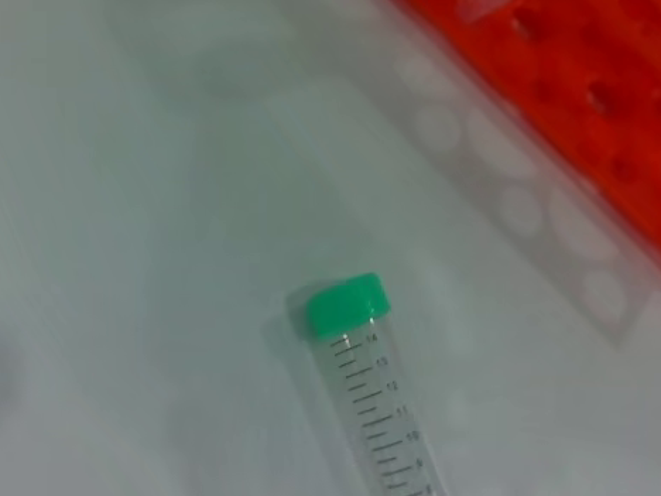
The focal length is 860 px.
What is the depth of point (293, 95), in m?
0.259
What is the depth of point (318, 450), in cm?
21.8
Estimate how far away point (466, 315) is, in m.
0.249
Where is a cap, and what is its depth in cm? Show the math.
Position in the image: (348, 304)
Opposite edges: (308, 322), (383, 290)
Apparent span = sqrt((383 - 308)^2 + (322 - 290)^2) = 82 px
True span ≈ 2.2 cm
Depth = focal length * true span / apparent span = 860 * 2.2 / 82 = 23.1 cm
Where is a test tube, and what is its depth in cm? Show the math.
Position in the image: (353, 349)
Opposite edges: (337, 410), (407, 390)
Apparent span = sqrt((407 - 337)^2 + (410 - 390)^2) = 73 px
True span ≈ 1.9 cm
Depth = focal length * true span / apparent span = 860 * 1.9 / 73 = 22.4 cm
